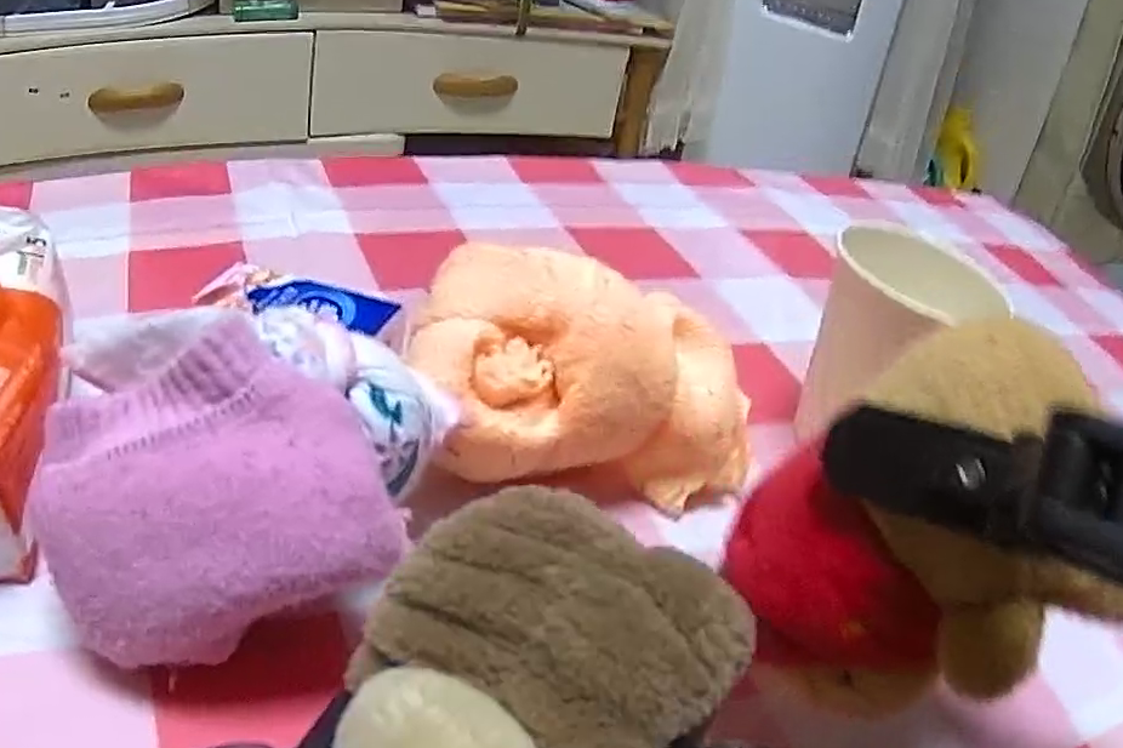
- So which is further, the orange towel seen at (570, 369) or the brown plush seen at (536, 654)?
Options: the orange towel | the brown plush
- the orange towel
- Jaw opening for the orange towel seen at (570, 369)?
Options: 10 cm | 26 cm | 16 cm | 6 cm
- 6 cm
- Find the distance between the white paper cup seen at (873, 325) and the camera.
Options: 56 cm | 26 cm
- 26 cm
